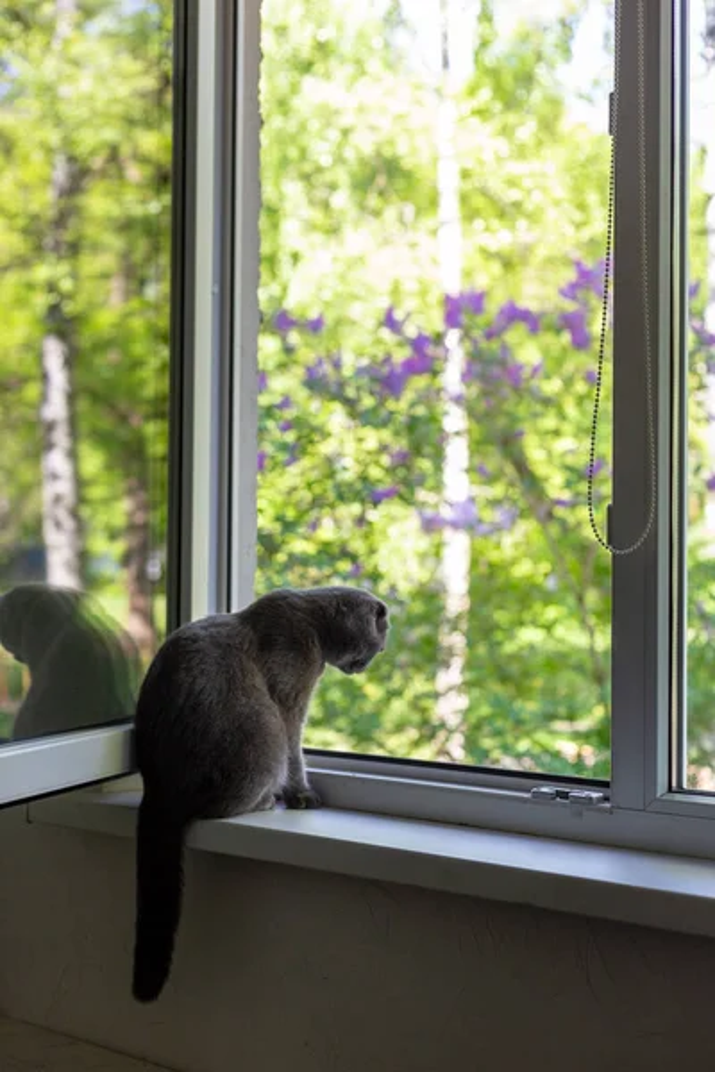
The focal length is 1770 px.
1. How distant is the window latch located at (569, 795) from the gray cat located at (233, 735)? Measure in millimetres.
377 millimetres
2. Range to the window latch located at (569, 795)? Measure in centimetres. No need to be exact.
195 centimetres
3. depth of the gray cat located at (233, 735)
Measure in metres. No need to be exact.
1.94 metres
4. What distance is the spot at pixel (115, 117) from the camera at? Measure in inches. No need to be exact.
86 inches
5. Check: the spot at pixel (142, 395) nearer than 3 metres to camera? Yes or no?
yes
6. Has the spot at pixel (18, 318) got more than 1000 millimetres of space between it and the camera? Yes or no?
yes
